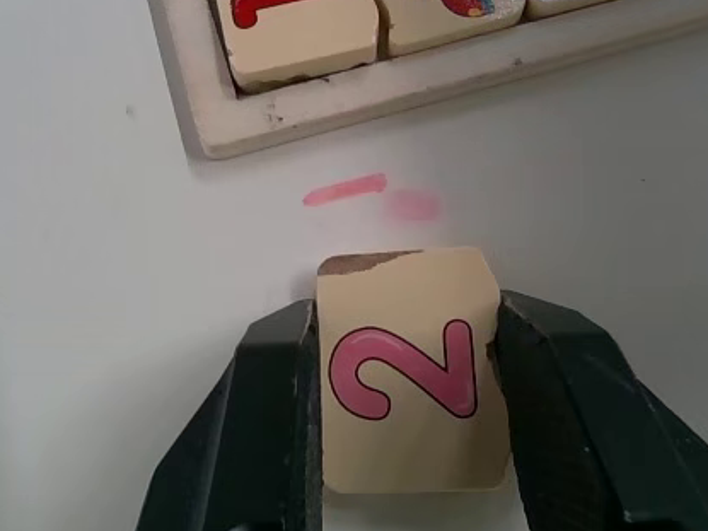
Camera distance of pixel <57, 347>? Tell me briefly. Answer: 4.1 inches from the camera.
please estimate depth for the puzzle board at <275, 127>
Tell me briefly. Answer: 4.6 inches, roughly.
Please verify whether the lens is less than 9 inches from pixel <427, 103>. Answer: yes
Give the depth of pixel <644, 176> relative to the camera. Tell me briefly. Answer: Somewhere near 4.6 inches.
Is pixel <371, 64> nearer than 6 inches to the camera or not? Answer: yes
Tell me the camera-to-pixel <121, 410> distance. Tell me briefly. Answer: 4.0 inches or so.
